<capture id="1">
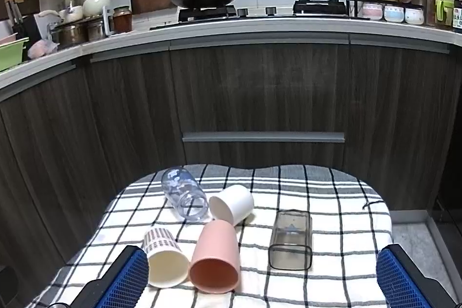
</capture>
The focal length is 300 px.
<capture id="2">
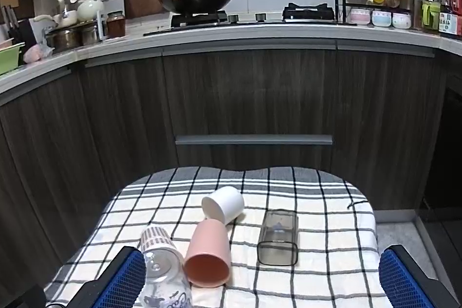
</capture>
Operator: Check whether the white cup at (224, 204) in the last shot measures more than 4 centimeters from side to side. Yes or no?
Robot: yes
